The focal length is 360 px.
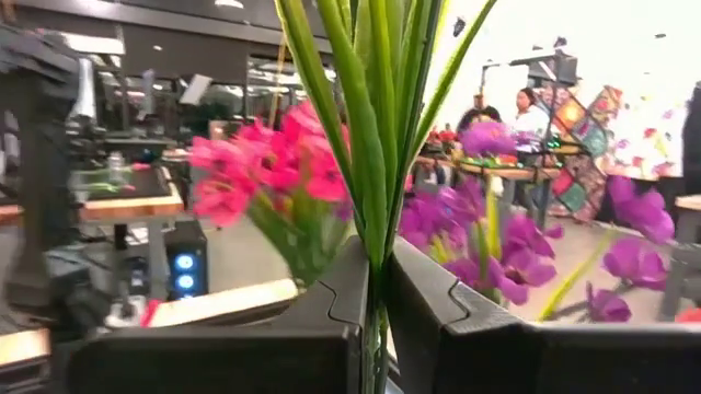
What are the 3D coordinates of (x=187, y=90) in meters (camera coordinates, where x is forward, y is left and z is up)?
(3.762, 1.712, 1.099)

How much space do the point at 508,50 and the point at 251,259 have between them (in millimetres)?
3852

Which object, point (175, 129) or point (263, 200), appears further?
point (175, 129)

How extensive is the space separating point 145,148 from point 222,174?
3.890m

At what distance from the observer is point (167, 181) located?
1.701m

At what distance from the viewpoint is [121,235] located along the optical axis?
2472 mm

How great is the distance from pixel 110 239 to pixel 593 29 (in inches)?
195.79

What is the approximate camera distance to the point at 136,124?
361.0 centimetres

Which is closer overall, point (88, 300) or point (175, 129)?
point (88, 300)

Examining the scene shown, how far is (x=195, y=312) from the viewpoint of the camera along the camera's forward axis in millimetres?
604

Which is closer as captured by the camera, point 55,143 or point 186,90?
point 55,143

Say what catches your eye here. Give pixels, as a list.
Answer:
- sprig (372, 131)

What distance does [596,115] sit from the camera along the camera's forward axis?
3.799m

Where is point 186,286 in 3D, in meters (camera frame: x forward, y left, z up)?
(1.927, 0.883, -0.508)

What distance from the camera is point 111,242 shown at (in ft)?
8.079

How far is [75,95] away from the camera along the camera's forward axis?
400 mm

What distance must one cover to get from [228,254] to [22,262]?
104.85 inches

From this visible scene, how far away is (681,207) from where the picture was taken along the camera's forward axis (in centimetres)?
223.0
